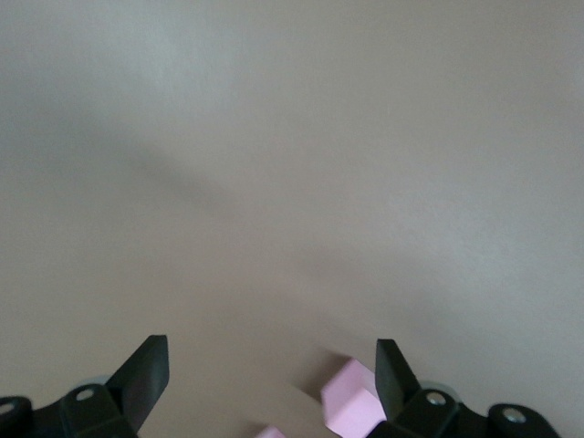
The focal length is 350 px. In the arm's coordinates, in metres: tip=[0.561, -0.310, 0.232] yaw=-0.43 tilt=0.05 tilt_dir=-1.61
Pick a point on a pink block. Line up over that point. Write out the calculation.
Pink block: at (351, 407)
Going straight down, the gripper lands at: (281, 248)
Gap right in the image ≈ 0.071 m
Gap up in the image ≈ -0.159 m
Image right, in the arm's axes = (cos(yaw), sin(yaw)) = (cos(-0.43), sin(-0.43)) = (0.909, -0.417)
Image up, in the arm's axes = (-sin(yaw), cos(yaw)) = (0.417, 0.909)
Move = gap right · image right + gap up · image up = 0.071 · (0.909, -0.417) + (-0.159) · (0.417, 0.909) = (-0.002, -0.174) m
Target = tip + move = (0.561, -0.310) + (-0.002, -0.174) = (0.559, -0.484) m
Length of the move = √((-0.002)² + (-0.174)²) = 0.174 m
Lined up already (within 0.02 m)? 0.174 ≥ 0.02, so no
